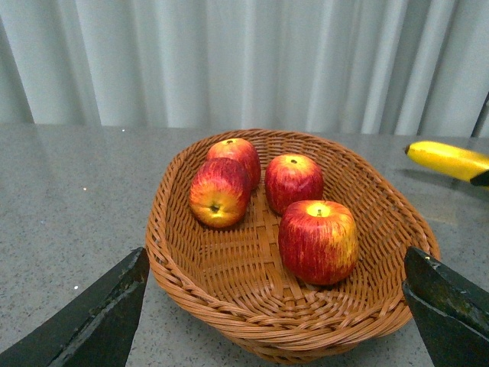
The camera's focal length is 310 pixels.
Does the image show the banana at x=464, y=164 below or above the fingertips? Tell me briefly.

The banana at x=464, y=164 appears above the fingertips in the image.

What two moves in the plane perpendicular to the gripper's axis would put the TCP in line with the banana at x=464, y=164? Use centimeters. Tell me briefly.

You'd move 29.7 centimetres right and 11.2 centimetres down.

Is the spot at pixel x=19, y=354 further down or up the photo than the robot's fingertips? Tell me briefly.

The spot at pixel x=19, y=354 is further down in the photo.

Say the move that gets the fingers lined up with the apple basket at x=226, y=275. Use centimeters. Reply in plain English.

Needs 2.5 centimetres left and 13.8 centimetres down to point at the apple basket at x=226, y=275.

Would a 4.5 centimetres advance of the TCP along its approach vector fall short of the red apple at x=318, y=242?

Yes

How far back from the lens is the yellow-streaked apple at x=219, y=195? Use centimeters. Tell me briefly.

30.7 centimetres or so.

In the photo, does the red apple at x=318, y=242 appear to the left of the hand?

No

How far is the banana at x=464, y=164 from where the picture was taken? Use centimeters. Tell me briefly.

The banana at x=464, y=164 sits about 41.9 centimetres away.

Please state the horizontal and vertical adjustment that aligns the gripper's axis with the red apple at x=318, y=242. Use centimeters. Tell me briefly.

Shift 4.8 centimetres right and 8.5 centimetres down.

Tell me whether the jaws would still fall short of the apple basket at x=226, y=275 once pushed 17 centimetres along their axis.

No

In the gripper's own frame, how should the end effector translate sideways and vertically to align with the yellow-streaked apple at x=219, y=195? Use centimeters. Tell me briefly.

Move the gripper 3.3 centimetres left and 9.0 centimetres down.

